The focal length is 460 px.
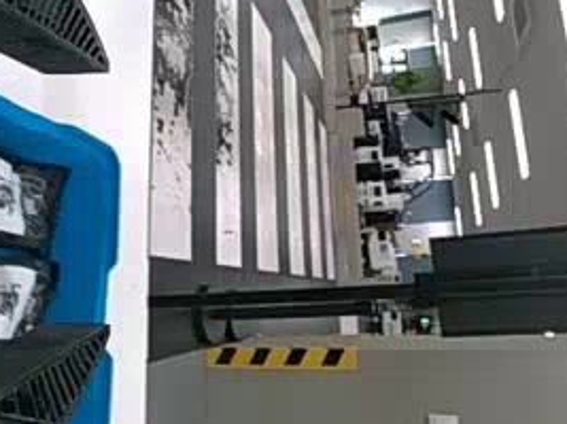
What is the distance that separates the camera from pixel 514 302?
152.0 cm

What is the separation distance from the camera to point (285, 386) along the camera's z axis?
2.34m

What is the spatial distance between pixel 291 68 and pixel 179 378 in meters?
3.75

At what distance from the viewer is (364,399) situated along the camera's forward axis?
87.76 inches

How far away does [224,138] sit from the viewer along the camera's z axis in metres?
3.00

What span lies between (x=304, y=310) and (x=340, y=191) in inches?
209.27

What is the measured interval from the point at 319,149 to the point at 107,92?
580.8 centimetres

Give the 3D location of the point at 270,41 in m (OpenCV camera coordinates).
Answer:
(-0.120, -1.608, 4.266)

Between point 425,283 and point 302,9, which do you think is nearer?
point 425,283

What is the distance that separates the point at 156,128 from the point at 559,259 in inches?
67.95

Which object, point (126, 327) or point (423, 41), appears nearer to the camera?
point (126, 327)

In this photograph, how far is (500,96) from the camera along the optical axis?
23.284 feet

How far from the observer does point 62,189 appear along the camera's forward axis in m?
0.46

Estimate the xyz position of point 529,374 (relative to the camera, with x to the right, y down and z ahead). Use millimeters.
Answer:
(1082, 714, 2062)

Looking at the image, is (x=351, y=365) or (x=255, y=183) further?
(x=255, y=183)

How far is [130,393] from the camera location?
23.45 inches

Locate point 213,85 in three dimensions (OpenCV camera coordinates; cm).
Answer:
(-44.4, -80.1, 288.2)

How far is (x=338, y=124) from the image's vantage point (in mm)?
7306

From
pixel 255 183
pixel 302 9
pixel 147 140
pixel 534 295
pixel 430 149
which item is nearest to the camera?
pixel 147 140

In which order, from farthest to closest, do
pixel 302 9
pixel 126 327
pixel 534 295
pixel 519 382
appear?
pixel 302 9
pixel 519 382
pixel 534 295
pixel 126 327

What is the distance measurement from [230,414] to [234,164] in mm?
1553

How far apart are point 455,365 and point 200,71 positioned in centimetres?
208.6

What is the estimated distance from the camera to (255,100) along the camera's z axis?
3693 millimetres
